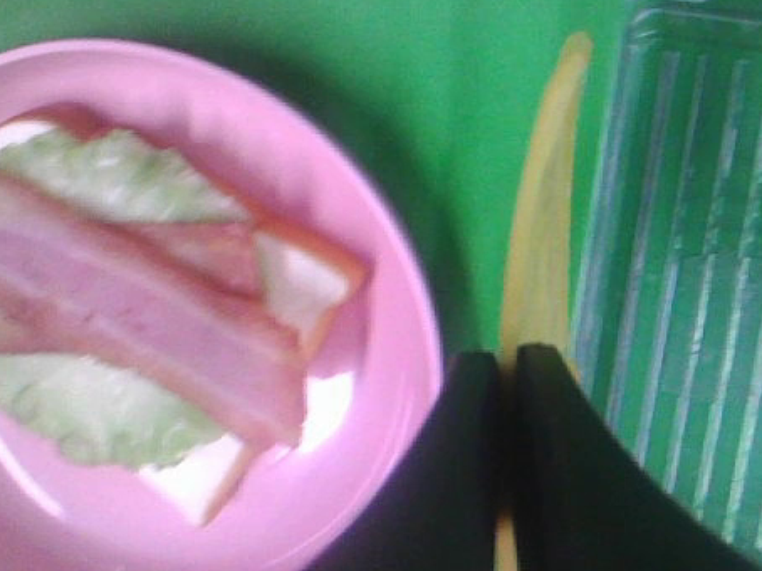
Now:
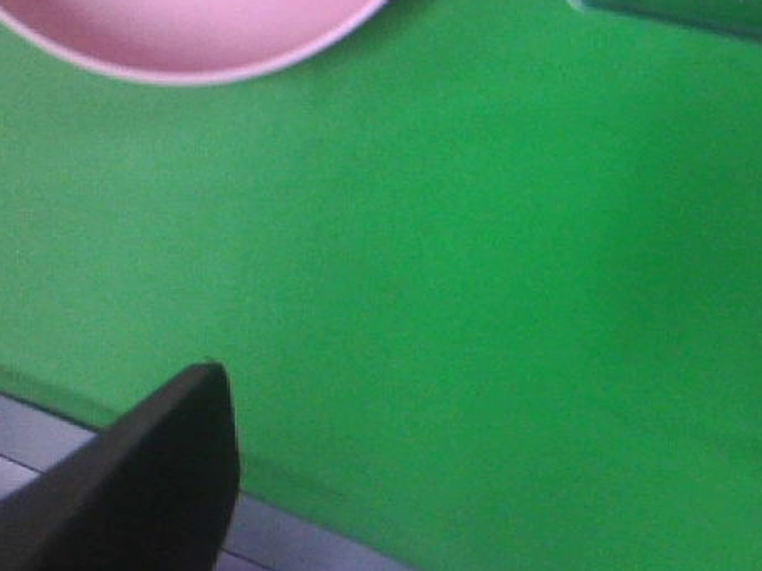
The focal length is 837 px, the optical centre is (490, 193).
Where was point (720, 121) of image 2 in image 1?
out of view
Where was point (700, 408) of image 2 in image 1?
out of view
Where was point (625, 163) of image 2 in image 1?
out of view
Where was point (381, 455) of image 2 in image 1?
out of view
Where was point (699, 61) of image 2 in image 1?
out of view
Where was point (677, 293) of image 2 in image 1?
out of view
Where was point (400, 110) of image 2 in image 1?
out of view
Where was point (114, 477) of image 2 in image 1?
on the gripper
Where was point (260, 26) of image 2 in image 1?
out of view
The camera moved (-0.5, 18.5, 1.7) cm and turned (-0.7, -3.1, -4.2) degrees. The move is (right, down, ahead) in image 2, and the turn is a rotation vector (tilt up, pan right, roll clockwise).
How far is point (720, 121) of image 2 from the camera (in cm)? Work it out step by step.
In image 1: out of view, so can't triangulate
Estimated depth ≈ 27.5 cm
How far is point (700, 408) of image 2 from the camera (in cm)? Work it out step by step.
In image 1: out of view, so can't triangulate
Estimated depth ≈ 28.8 cm
